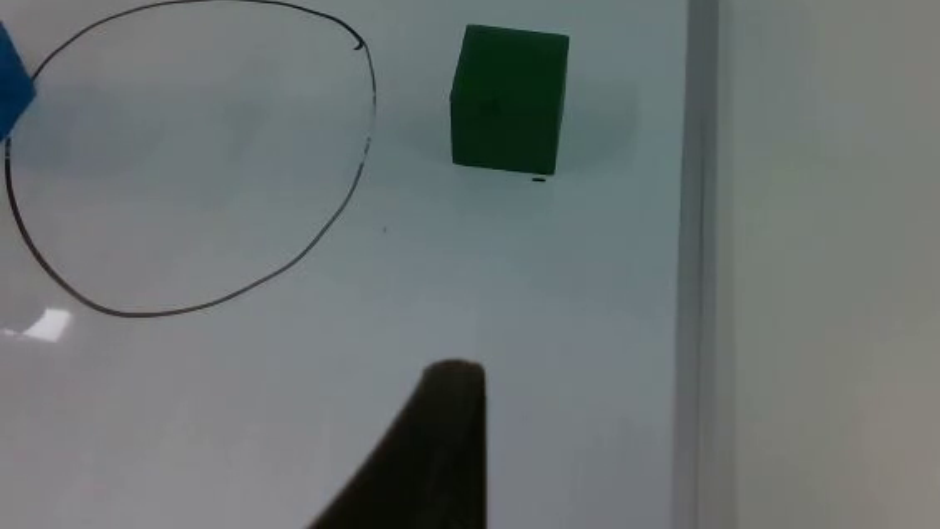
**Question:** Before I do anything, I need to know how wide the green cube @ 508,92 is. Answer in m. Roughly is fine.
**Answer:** 0.05 m.

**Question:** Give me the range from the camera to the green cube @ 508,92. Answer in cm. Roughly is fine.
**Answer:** 45 cm.

